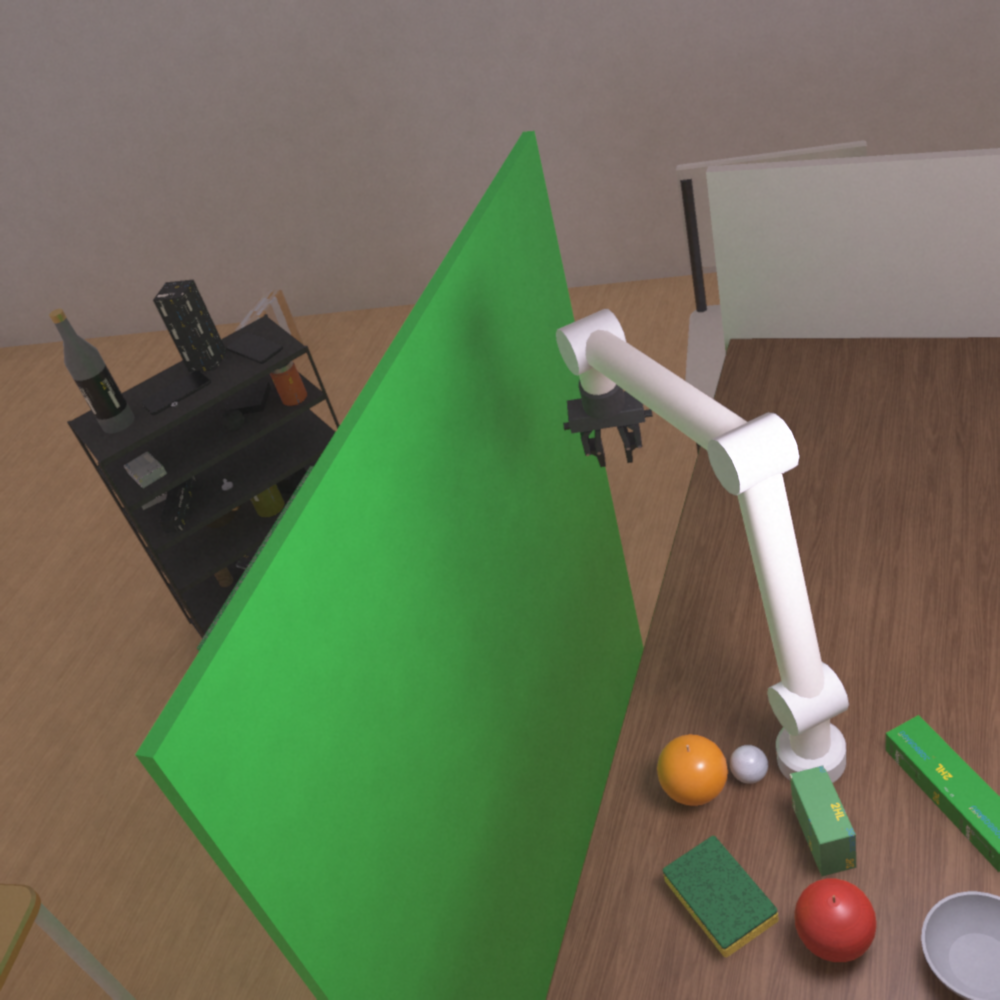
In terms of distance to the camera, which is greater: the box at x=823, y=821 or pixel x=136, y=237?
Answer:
pixel x=136, y=237
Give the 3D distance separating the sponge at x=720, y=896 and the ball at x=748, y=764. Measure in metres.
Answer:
0.16
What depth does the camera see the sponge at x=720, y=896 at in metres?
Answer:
1.17
